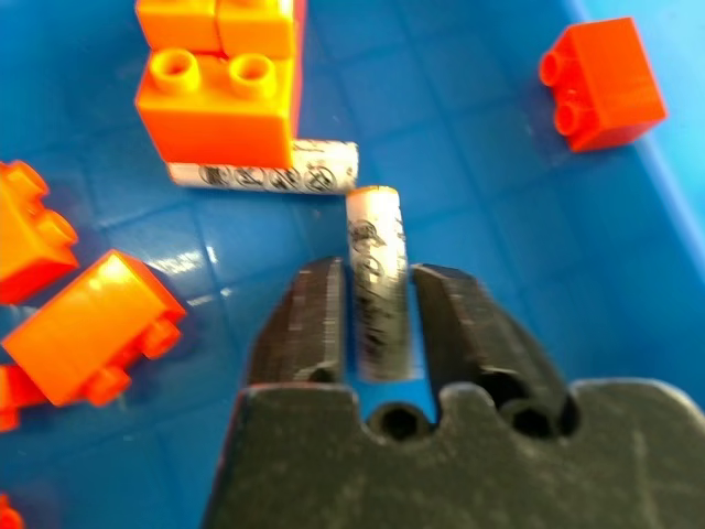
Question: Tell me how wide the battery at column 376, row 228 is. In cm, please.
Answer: 1.3 centimeters

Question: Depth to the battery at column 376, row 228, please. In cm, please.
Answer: 10.8 centimeters

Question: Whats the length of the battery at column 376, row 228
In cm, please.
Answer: 4.8 centimeters

